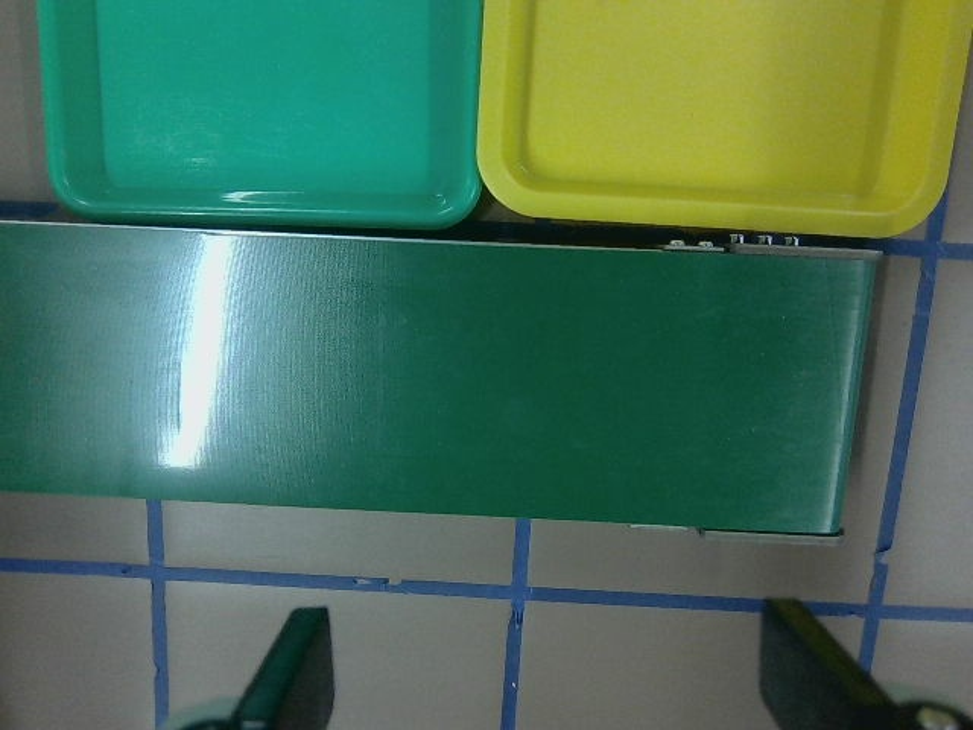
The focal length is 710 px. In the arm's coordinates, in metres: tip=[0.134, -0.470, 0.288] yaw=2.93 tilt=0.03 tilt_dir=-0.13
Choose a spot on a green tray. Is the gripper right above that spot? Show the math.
Green tray: pixel (298, 113)
Spot straight below the gripper: (523, 424)
Gap right in the image ≈ -0.131 m
Gap up in the image ≈ 0.181 m
Image right, in the arm's axes = (cos(yaw), sin(yaw)) = (cos(2.93), sin(2.93)) = (-0.978, 0.210)
Image up, in the arm's axes = (-sin(yaw), cos(yaw)) = (-0.210, -0.978)
Move = gap right × image right + gap up × image up = -0.131 × (-0.978, 0.210) + 0.181 × (-0.210, -0.978) = (0.090, -0.205) m
New position = tip + move = (0.134, -0.470) + (0.090, -0.205) = (0.224, -0.675) m
Distance to move = √(0.090² + (-0.205)²) = 0.224 m
Lined up (within 0.02 m)? 0.224 ≥ 0.02, so no
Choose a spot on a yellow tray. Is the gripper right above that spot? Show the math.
Yellow tray: pixel (754, 114)
Spot straight below the gripper: (523, 424)
Gap right in the image ≈ 0.140 m
Gap up in the image ≈ 0.172 m
Image right, in the arm's axes = (cos(yaw), sin(yaw)) = (cos(2.93), sin(2.93)) = (-0.978, 0.210)
Image up, in the arm's axes = (-sin(yaw), cos(yaw)) = (-0.210, -0.978)
Move = gap right × image right + gap up × image up = 0.140 × (-0.978, 0.210) + 0.172 × (-0.210, -0.978) = (-0.173, -0.139) m
New position = tip + move = (0.134, -0.470) + (-0.173, -0.139) = (-0.039, -0.609) m
Distance to move = √((-0.173)² + (-0.139)²) = 0.222 m
Lined up (within 0.02 m)? 0.222 ≥ 0.02, so no
